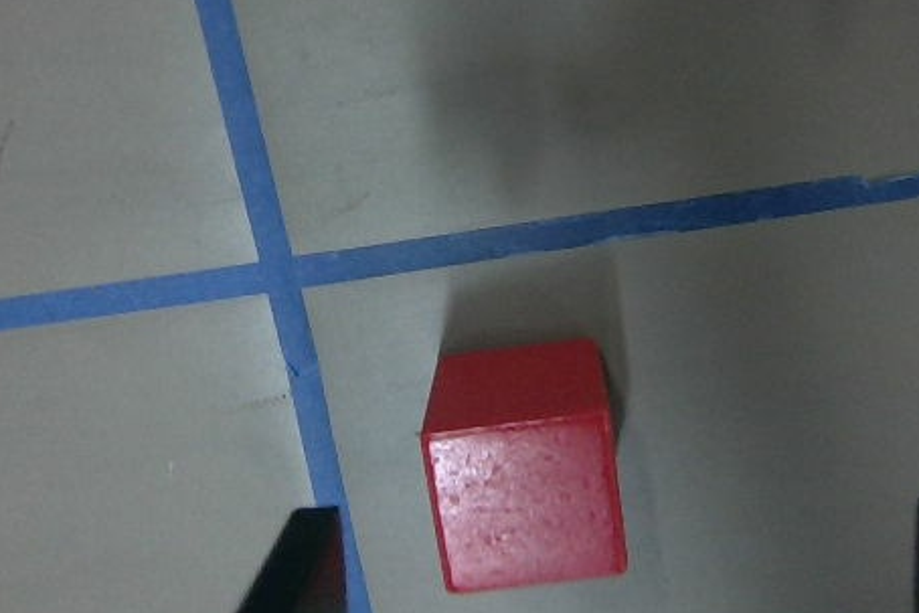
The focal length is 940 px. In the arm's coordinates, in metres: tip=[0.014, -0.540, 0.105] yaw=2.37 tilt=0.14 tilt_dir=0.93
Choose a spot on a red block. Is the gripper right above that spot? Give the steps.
Red block: pixel (519, 450)
Going straight down, the gripper lands at: (586, 295)
Gap right in the image: about -0.019 m
Gap up in the image: about -0.021 m
Image right, in the arm's axes = (cos(yaw), sin(yaw)) = (cos(2.37), sin(2.37)) = (-0.717, 0.697)
Image up, in the arm's axes = (-sin(yaw), cos(yaw)) = (-0.697, -0.717)
Move = gap right * image right + gap up * image up = -0.019 * (-0.717, 0.697) + (-0.021) * (-0.697, -0.717) = (0.028, 0.002) m
Target = tip + move = (0.014, -0.540) + (0.028, 0.002) = (0.042, -0.538) m
Length of the move = sqrt(0.028^2 + 0.002^2) = 0.028 m
Lined up (within 0.02 m)? 0.028 >= 0.02, so no
